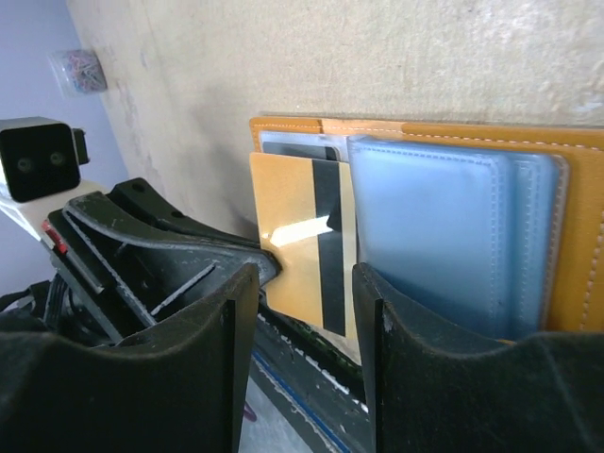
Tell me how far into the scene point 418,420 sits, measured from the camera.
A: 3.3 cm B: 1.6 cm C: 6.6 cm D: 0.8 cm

C

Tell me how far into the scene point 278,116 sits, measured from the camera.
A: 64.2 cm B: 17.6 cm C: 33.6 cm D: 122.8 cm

B

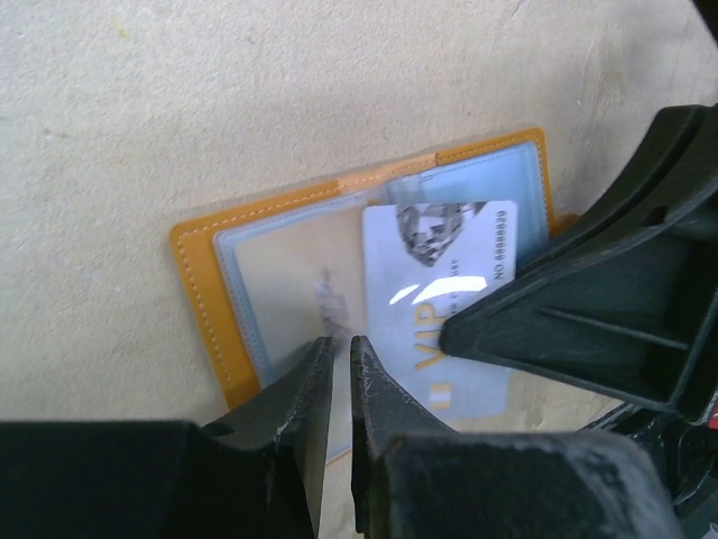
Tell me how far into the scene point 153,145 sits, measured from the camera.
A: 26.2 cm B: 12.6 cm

B

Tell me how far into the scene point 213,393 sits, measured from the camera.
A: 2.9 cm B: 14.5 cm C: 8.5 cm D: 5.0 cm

B

